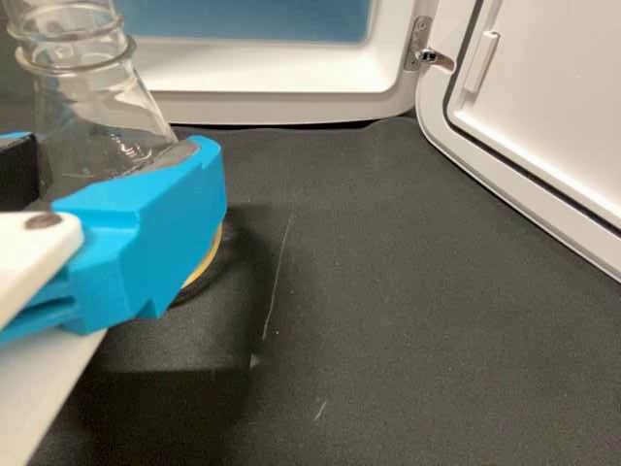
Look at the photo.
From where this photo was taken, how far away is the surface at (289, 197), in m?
0.264 meters.

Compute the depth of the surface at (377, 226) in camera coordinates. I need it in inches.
9.8 inches.

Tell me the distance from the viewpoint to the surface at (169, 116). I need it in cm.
30.4 centimeters.

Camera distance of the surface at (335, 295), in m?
0.214 meters.

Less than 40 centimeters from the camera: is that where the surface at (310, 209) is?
Yes.

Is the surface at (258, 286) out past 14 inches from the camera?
No.

